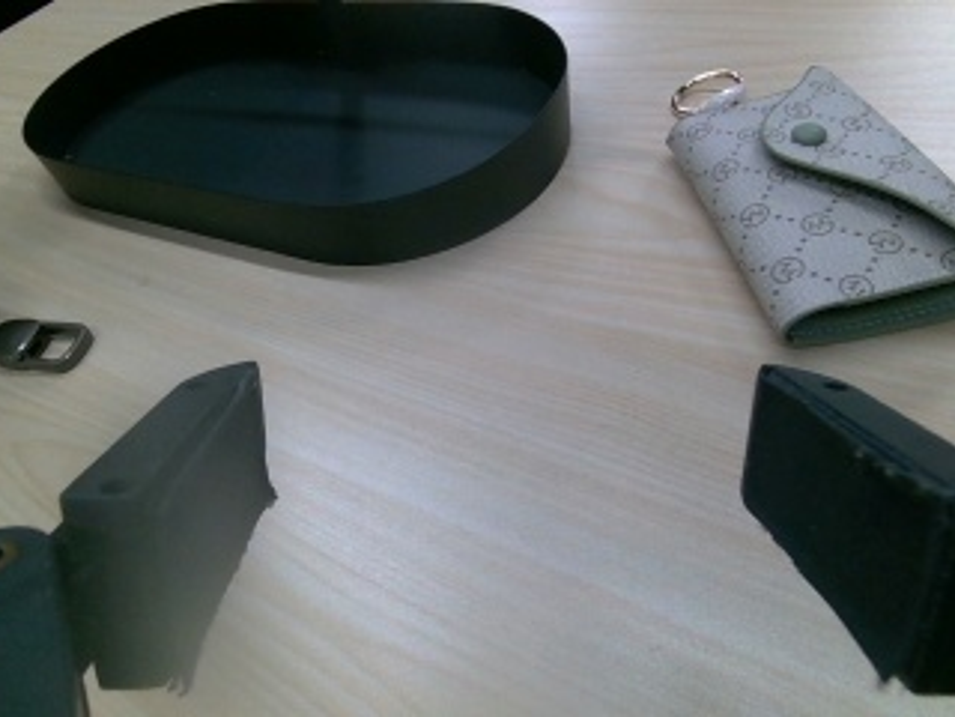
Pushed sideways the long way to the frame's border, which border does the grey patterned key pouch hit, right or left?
Left
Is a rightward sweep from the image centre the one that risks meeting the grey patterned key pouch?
Yes
